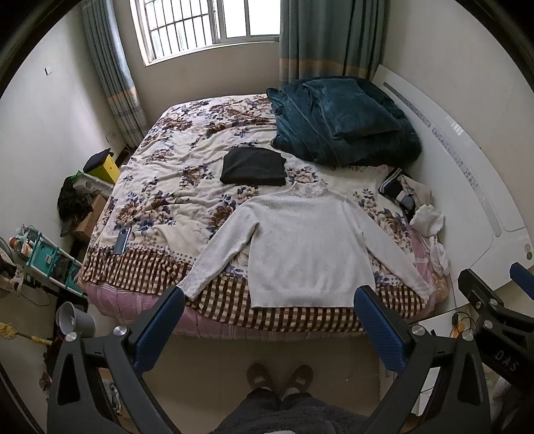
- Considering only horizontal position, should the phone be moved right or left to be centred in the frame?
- right
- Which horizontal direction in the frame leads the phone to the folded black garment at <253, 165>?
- right
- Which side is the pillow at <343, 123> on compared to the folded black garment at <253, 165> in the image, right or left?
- right
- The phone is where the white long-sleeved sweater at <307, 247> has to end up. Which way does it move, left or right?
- left
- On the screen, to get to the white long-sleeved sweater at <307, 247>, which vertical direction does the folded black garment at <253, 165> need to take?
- down
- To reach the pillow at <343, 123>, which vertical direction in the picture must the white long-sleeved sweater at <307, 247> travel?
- up
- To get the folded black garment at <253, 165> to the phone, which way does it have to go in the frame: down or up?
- down
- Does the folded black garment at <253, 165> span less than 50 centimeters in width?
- yes
